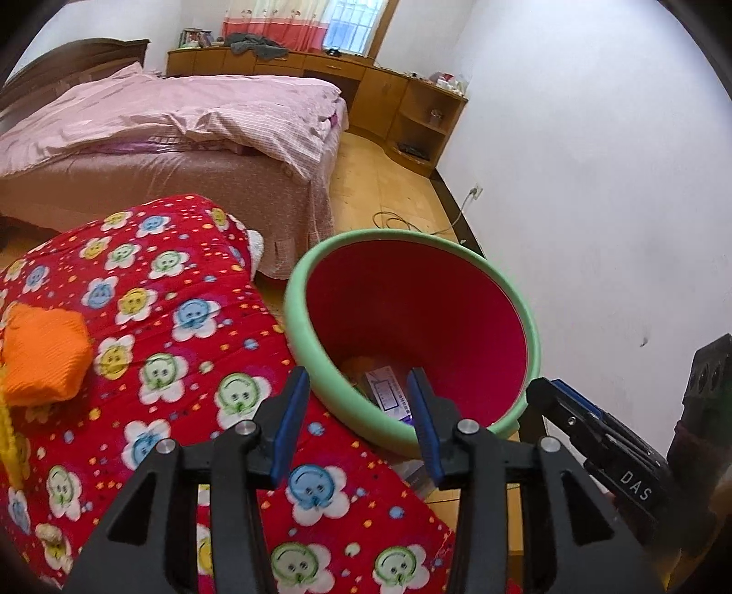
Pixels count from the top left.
Depth-wise, which is further back, the surface at [172, 376] or the surface at [444, 337]?
1. the surface at [444, 337]
2. the surface at [172, 376]
1
Depth-wise, which is further back, the surface at [482, 276] or the surface at [381, 470]?
1. the surface at [381, 470]
2. the surface at [482, 276]
2
Depth-wise, which is further back, the surface at [585, 377] or the surface at [346, 108]?
1. the surface at [585, 377]
2. the surface at [346, 108]
2
How far is the surface at [488, 80] from me, looking through this camera?
1. 112.9 in
2. 26.1 in
3. 54.3 in
3
In the actual world, the surface at [444, 337] is how far from the surface at [381, 470]?
1. 9.6 in
2. 21.1 in
1
